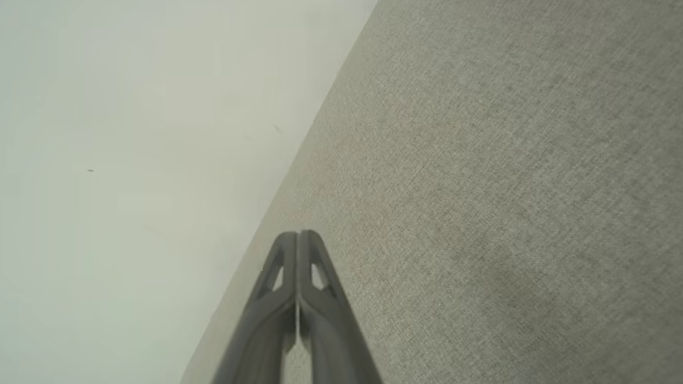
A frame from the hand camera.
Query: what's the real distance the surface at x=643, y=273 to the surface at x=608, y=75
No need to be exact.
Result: 8 centimeters
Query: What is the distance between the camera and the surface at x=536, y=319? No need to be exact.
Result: 14 centimeters
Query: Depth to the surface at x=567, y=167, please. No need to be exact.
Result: 16 centimeters
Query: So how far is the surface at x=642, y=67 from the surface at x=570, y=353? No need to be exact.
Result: 11 centimeters
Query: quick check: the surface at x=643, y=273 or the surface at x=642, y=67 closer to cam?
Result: the surface at x=643, y=273
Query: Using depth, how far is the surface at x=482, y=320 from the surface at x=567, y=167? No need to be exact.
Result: 7 centimeters
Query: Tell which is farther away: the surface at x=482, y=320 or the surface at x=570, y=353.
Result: the surface at x=482, y=320
